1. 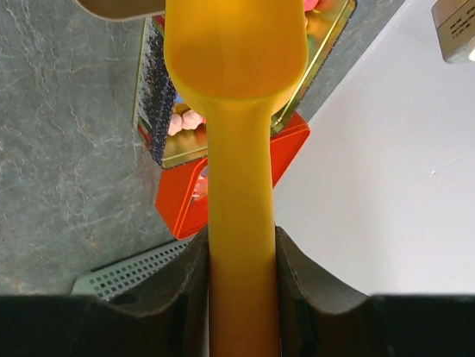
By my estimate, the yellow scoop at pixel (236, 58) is 106 mm from the camera.
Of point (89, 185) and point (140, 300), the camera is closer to point (140, 300).
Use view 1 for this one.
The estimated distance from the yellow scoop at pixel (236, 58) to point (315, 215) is 552 mm.
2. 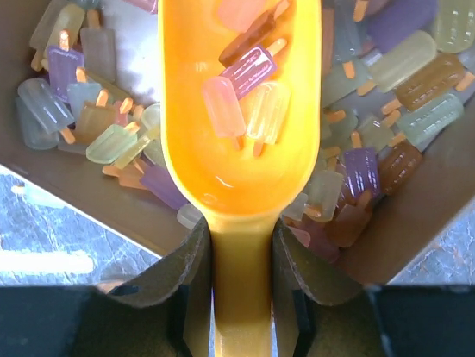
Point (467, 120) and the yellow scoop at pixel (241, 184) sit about 107 mm from each other.
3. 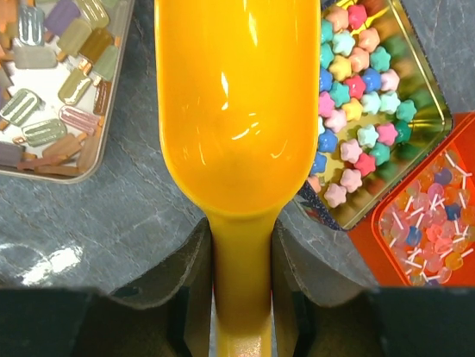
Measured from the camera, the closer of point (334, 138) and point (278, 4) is point (278, 4).
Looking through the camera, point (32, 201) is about 259 mm away.
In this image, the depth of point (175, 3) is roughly 122 mm.
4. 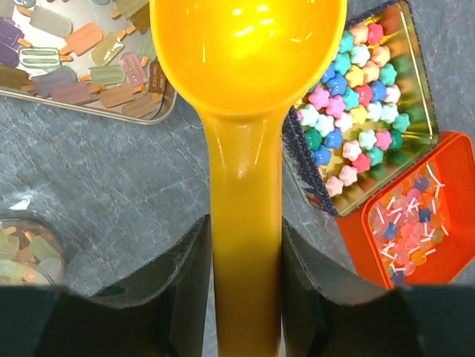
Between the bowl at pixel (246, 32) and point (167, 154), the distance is 224 mm.
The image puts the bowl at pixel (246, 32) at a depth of 104 mm.
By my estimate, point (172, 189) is 323 mm from the camera.
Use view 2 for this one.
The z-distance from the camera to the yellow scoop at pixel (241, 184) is 133 mm.
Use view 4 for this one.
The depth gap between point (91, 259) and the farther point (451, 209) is 173 mm.
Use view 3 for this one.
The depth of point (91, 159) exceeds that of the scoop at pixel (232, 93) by 127 mm.
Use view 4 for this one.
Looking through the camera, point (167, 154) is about 316 mm away.
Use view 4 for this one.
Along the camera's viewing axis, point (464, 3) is 437 mm out.
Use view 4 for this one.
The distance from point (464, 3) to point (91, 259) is 547 mm.
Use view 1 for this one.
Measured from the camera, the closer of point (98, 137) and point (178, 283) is point (178, 283).
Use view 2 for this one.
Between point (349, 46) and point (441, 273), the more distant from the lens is point (441, 273).
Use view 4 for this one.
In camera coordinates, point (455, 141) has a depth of 416 mm.
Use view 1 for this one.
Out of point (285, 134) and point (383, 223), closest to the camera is point (285, 134).
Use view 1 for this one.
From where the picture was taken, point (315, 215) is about 627 mm away.
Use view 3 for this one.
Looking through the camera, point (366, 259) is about 364 mm away.
